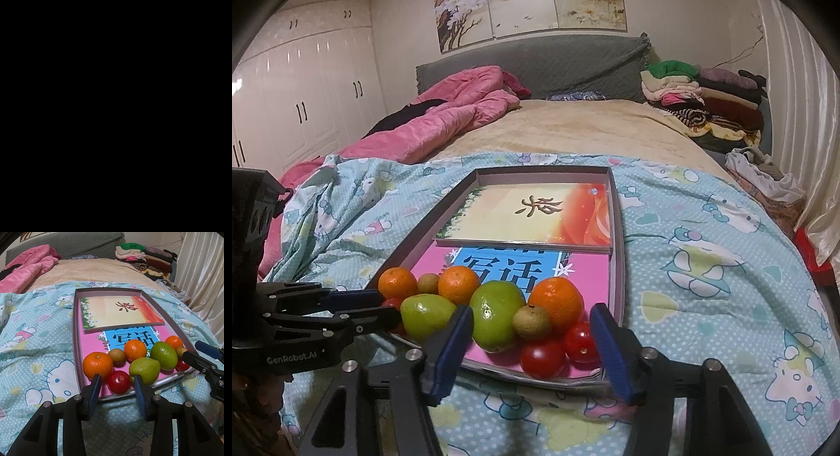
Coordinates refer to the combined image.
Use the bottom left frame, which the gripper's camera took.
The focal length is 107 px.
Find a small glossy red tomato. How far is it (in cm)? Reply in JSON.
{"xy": [118, 382], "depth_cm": 12.0}
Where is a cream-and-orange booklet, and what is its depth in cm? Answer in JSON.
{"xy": [120, 313], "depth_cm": 24.1}
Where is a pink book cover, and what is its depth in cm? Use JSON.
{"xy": [93, 342], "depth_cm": 18.8}
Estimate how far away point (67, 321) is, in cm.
20.1
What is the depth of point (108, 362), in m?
0.13
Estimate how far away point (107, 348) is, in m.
0.19
